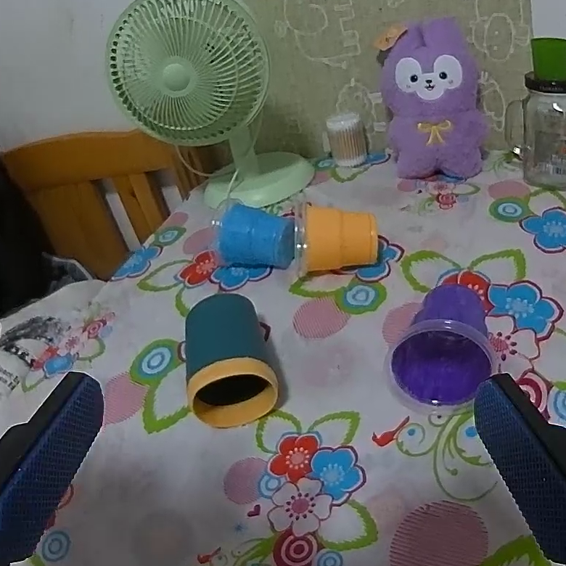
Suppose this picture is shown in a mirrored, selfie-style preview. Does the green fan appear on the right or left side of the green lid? right
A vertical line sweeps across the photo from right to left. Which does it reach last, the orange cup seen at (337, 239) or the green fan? the green fan
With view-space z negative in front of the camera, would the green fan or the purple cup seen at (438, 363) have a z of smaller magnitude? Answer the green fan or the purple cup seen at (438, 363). the purple cup
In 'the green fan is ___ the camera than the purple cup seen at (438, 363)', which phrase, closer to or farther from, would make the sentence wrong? closer to
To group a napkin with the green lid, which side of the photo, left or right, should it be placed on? right
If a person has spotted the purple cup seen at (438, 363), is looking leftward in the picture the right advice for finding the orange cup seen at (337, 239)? yes
